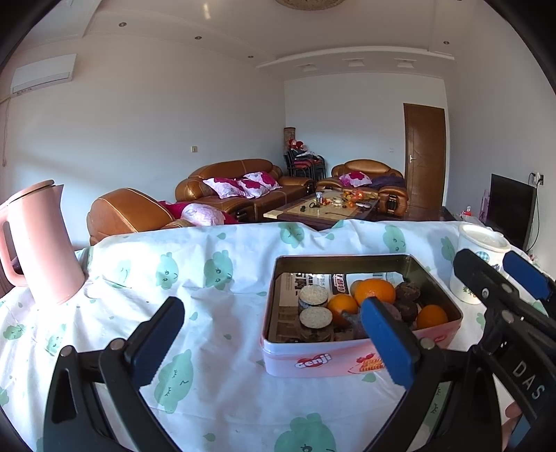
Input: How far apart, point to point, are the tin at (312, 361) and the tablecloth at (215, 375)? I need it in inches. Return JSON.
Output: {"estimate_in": 3.5}
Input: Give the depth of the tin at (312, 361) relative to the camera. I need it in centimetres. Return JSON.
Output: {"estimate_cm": 15.0}
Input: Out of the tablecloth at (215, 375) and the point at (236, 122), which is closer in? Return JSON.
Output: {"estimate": "tablecloth at (215, 375)"}
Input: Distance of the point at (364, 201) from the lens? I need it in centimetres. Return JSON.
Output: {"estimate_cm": 205.1}
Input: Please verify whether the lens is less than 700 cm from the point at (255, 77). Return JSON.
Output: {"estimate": true}
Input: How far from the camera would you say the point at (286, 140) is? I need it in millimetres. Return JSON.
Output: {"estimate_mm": 4372}
